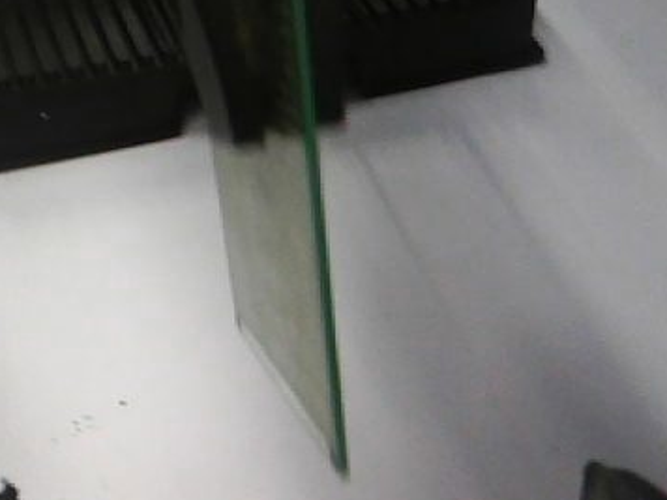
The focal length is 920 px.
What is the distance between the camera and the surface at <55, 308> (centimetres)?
Maybe 33.0cm.
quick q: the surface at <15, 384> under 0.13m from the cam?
No.
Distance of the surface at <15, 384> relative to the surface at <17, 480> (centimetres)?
About 3.5cm apart.
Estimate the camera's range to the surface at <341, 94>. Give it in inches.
It's roughly 5.5in from the lens.
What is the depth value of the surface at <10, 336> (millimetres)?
About 321mm from the camera.
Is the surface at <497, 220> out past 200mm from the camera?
Yes.
